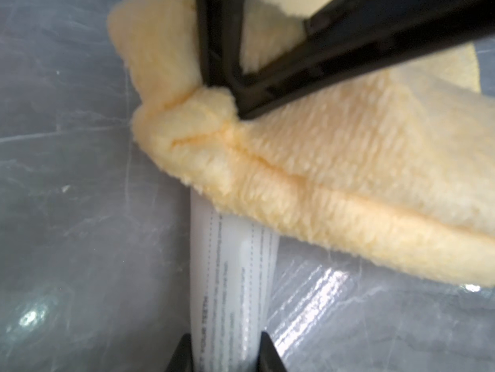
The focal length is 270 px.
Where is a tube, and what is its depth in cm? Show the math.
Pixel: (233, 275)
Edge pixels: (189, 314), (267, 314)
Apparent span = 267 − 189 = 78 px
True span ≈ 2.5 cm
Distance = focal length × true span ÷ apparent span = 270 × 2.5 ÷ 78 = 8.7 cm
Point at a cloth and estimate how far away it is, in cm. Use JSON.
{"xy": [370, 167], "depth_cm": 6.4}
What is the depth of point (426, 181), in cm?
6.4
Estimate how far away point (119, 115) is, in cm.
11.3
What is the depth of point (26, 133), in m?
0.11
